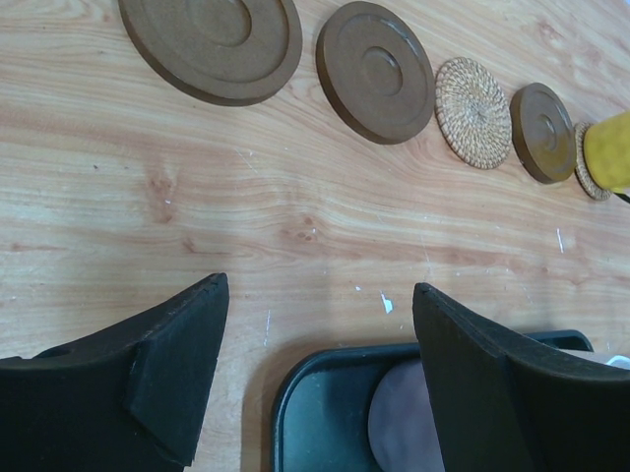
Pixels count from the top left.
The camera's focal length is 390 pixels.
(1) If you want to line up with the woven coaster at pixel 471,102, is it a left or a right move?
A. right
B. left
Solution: A
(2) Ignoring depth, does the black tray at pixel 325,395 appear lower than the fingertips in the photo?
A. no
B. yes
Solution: B
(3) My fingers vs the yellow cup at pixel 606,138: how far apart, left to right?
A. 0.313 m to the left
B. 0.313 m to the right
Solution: B
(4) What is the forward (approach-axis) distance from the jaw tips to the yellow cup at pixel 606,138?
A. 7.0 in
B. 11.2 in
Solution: B
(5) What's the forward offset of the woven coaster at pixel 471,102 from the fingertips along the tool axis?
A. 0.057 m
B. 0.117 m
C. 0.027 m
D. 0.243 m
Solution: D
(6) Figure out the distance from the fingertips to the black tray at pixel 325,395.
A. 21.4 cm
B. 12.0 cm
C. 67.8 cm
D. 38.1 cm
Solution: B
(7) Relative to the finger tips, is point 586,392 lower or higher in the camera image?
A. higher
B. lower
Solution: B
